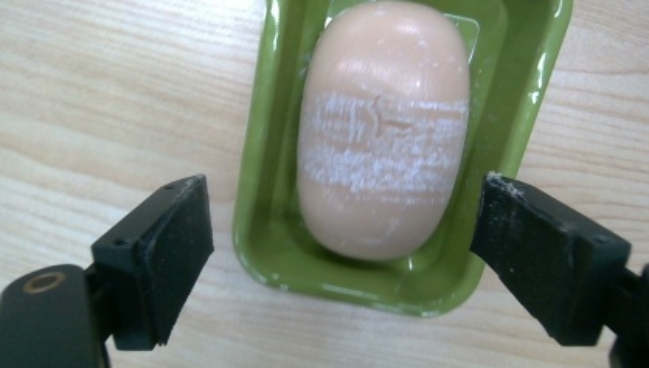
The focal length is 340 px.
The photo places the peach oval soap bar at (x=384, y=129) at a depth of 11.0 cm.
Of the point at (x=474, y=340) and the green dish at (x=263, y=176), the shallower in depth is the green dish at (x=263, y=176).
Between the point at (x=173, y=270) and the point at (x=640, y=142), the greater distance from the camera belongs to the point at (x=640, y=142).
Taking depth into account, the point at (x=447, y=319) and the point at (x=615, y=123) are 11.4 cm apart.
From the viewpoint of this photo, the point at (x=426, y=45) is 10.8 cm away.
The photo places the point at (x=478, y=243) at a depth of 9.5 cm.
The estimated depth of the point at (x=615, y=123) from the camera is 14.2 cm.
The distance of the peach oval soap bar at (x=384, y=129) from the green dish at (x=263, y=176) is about 4.6 cm.
